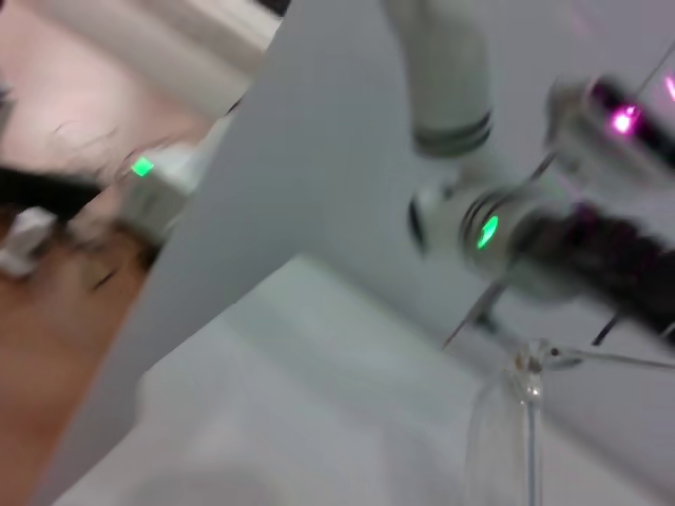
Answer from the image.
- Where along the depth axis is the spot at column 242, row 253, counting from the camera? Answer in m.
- Roughly 0.780 metres
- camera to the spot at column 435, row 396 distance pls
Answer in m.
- Roughly 0.636 metres
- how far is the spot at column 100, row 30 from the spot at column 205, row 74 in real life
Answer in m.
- Roughly 0.455 metres
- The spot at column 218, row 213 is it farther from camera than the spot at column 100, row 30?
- No
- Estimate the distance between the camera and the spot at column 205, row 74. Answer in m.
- Roughly 2.533 metres
